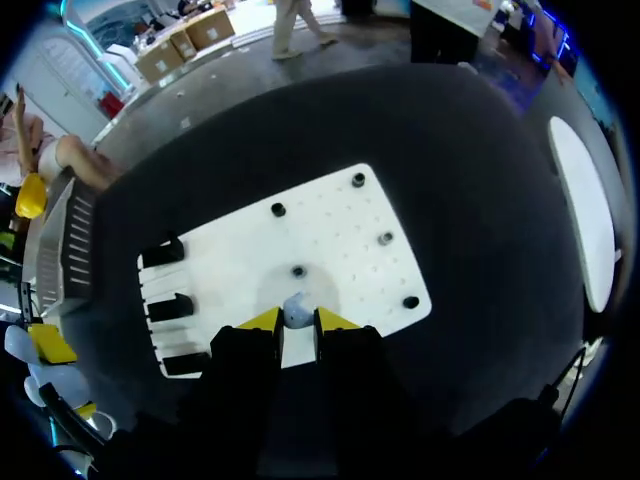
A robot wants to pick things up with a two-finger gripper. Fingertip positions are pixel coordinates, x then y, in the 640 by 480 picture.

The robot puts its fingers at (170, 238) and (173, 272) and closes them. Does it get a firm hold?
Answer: Yes

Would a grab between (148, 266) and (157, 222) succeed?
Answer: No

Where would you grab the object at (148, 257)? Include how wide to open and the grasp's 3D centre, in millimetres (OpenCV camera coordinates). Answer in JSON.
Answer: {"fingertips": [[166, 238], [171, 273]], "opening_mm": 40, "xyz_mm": [-150, 24, 194]}

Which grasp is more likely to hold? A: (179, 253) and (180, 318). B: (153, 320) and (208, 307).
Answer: B

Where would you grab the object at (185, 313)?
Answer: [[172, 289], [181, 329]]

